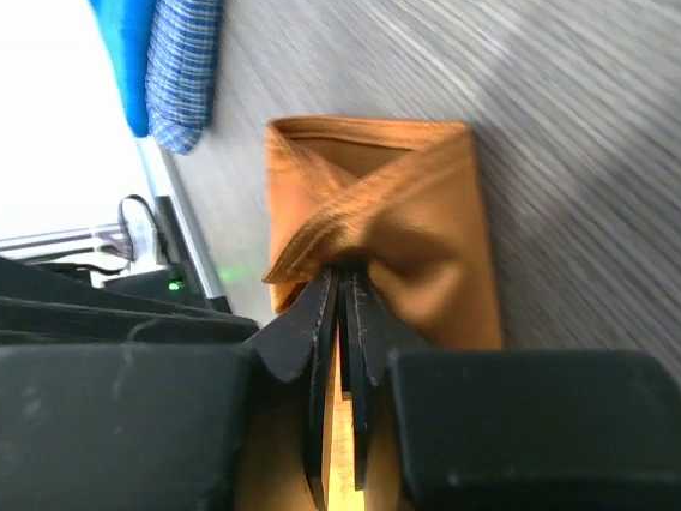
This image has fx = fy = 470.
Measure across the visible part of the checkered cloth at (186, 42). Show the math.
Actual span ≈ 3.5 cm
Edge pixels: (151, 39), (215, 45)
Span in the image = √((215 − 151)² + (45 − 39)²) = 64 px
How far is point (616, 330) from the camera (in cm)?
8.6
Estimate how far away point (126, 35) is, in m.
0.25
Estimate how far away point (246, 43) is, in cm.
21.7
